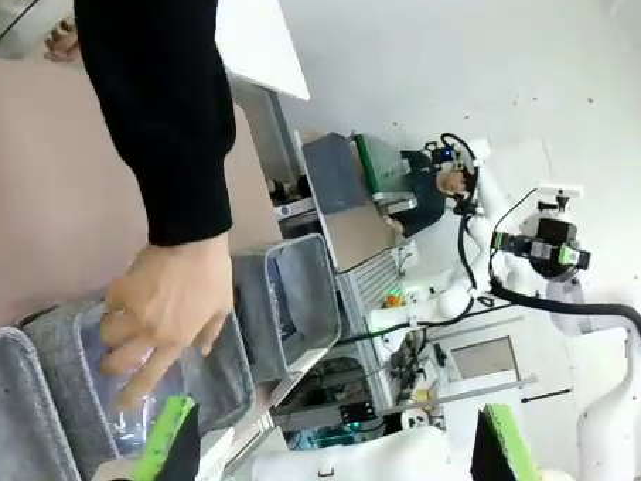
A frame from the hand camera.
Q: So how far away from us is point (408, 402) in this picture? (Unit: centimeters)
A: 212.4 cm
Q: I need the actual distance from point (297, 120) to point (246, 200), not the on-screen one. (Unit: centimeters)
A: 305.6 cm
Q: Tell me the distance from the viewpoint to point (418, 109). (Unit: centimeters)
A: 368.9 cm
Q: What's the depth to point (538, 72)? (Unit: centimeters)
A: 335.0 cm
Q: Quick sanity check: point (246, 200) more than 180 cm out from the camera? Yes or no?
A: No
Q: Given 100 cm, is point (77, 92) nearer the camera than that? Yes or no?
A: Yes
